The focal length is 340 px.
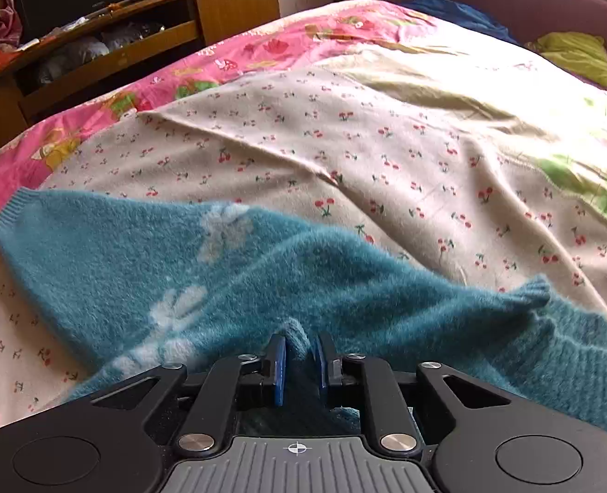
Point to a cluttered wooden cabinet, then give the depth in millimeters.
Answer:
[113, 45], 844 millimeters

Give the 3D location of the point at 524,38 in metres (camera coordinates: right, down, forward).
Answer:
(1.100, -1.047, 1.224)

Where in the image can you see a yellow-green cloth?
(575, 54)

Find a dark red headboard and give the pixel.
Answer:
(552, 8)

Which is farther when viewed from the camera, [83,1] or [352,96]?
[83,1]

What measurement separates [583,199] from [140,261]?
0.391m

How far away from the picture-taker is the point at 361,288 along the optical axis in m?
0.199

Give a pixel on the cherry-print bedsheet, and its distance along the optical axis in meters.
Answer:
[390,147], 0.301 meters

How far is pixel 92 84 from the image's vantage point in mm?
837

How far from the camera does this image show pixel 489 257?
23.5cm

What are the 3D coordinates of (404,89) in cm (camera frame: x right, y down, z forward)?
(12.7, -19.6, 38.9)

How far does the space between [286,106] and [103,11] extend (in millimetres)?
1176

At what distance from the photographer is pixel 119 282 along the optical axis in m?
0.213

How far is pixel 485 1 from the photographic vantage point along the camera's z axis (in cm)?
127.1

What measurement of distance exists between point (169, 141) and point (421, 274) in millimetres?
298

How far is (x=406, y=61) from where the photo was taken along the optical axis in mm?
479

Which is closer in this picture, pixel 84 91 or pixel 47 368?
pixel 47 368

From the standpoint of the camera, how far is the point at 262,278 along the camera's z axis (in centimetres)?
19.6

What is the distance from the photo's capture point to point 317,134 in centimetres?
31.6

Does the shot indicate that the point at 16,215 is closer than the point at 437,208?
No

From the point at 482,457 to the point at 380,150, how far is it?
279 mm
